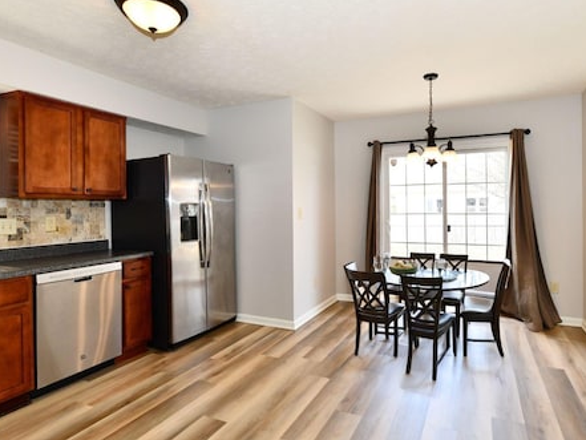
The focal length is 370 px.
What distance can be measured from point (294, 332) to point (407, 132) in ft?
9.86

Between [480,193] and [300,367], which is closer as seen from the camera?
[300,367]

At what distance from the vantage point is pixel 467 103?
4285 mm

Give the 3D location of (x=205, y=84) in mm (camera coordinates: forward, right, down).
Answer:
(3800, -865, -1372)

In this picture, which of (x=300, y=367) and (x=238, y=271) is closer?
(x=300, y=367)

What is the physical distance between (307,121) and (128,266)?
2582 mm

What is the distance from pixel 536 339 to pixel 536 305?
48 cm

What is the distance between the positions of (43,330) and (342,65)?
3.16 metres

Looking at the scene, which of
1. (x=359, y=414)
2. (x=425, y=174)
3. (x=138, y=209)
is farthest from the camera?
(x=425, y=174)

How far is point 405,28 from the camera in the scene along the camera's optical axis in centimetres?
250

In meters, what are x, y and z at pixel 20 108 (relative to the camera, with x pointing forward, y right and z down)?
(3.10, -2.12, -0.88)

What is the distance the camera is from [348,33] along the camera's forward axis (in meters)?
2.62

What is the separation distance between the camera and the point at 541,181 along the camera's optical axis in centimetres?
412

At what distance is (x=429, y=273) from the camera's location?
3.49 meters

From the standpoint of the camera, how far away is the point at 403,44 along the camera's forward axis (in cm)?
276

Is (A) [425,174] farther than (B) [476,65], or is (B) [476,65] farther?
(A) [425,174]

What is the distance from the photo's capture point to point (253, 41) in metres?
2.82

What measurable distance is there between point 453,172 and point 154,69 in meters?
3.65

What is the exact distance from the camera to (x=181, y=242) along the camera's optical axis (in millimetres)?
3807

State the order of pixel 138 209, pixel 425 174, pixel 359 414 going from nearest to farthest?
pixel 359 414, pixel 138 209, pixel 425 174

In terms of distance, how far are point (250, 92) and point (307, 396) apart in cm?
303

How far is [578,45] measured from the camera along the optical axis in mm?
2682

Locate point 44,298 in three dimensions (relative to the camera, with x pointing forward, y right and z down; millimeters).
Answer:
(2914, -1812, 576)
